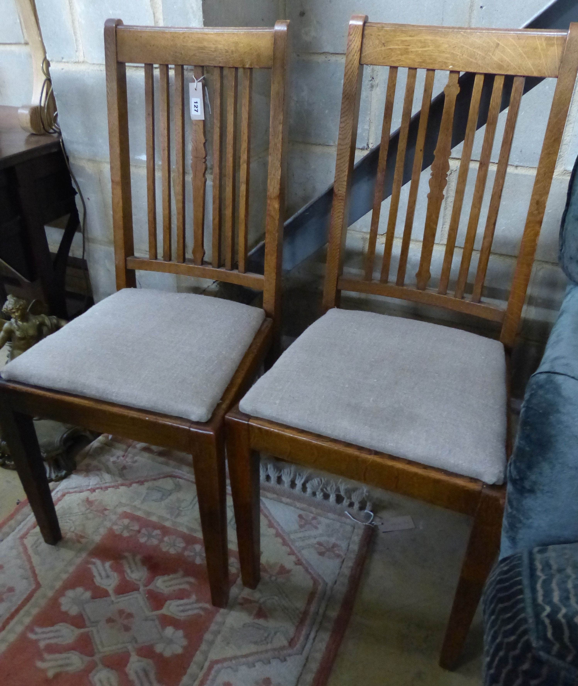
distance camera the upholstered seat cushion near 394,391
Report lengths in metres.
=> 1.31
Is the camera closer to the tapered chair leg near 474,572 than to the spot at 81,570? (Y/N)
=> Y.
Is the chair top rail near 465,49 less than 1 m away from where the picture was taken? (Y/N)
=> N.
From where this photo was taken, how far away is the spot at 155,422 (metres)?
=> 1.34
What's the z-distance of the spot at 129,418 from the camera (metres)?
=> 1.36
